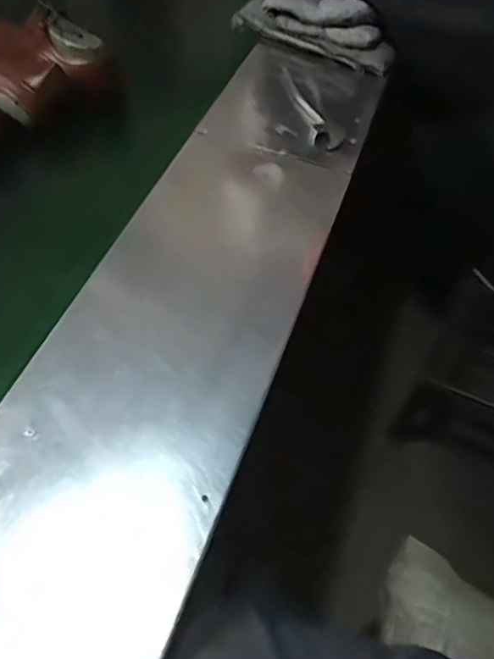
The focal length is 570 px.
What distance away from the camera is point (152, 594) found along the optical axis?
1.443 feet

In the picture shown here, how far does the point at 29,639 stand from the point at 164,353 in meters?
0.247

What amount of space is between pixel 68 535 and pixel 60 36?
0.689 metres

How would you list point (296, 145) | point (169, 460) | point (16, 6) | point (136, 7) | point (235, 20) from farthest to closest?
point (136, 7) → point (16, 6) → point (235, 20) → point (296, 145) → point (169, 460)

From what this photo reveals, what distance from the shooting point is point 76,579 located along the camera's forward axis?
441mm

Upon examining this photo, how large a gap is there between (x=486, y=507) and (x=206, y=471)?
3.238ft

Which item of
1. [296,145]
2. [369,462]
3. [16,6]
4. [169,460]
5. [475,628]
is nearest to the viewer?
[169,460]

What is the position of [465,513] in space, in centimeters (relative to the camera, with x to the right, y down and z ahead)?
(47.9, 40.4, 126.8)

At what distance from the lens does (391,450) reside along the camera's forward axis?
130.2cm

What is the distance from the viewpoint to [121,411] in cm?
50.9

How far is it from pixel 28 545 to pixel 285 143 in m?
0.602

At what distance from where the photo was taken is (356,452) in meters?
1.335

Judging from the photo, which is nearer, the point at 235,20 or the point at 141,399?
the point at 141,399

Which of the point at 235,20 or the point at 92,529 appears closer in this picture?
the point at 92,529

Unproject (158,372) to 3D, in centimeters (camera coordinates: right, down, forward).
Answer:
(-8.2, 4.0, 52.5)

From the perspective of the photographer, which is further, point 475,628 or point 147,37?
point 147,37

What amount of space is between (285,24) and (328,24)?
0.068 metres

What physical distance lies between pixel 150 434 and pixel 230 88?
0.756m

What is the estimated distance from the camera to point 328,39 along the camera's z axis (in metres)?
0.866

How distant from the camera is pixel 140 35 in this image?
6.625 feet

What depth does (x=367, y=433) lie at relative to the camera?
1318 mm

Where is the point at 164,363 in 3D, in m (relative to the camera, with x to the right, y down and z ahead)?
(-0.077, 0.032, 0.529)

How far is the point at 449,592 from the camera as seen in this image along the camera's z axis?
24.99 inches
